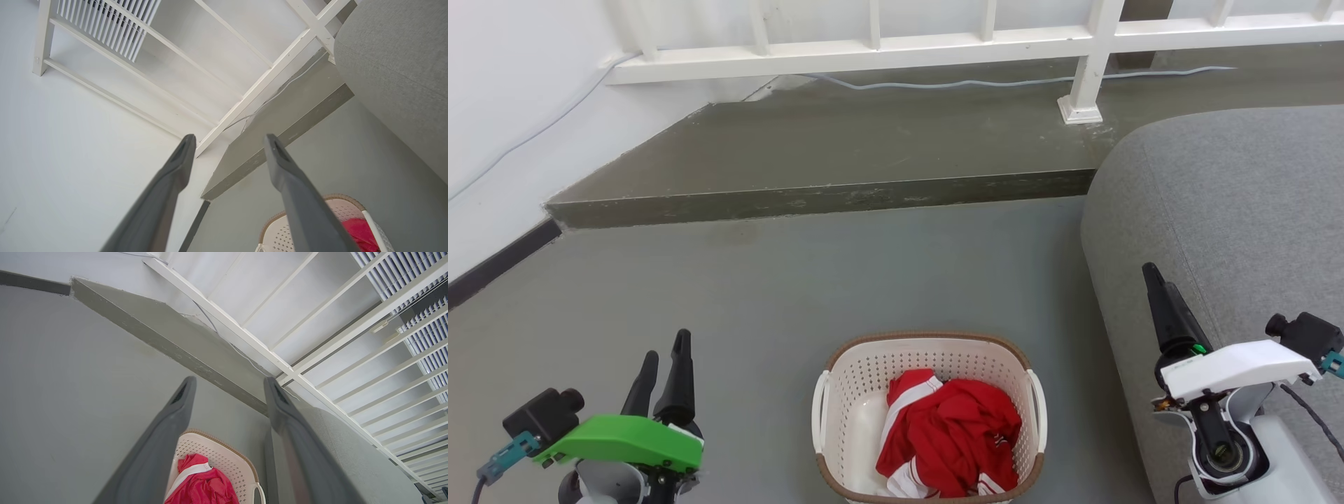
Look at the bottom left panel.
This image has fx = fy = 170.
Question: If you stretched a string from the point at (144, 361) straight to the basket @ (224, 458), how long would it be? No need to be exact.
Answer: Roughly 441 millimetres

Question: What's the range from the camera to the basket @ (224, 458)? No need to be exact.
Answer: Roughly 509 millimetres

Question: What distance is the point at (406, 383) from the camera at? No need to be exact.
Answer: Roughly 948 millimetres

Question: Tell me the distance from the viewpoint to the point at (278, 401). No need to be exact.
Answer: Roughly 84 millimetres

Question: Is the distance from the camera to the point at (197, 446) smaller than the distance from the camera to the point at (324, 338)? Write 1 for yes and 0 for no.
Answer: 1

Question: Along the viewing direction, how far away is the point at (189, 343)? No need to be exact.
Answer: Roughly 761 millimetres

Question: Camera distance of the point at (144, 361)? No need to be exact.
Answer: Roughly 638 millimetres

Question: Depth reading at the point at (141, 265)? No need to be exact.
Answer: Roughly 629 millimetres

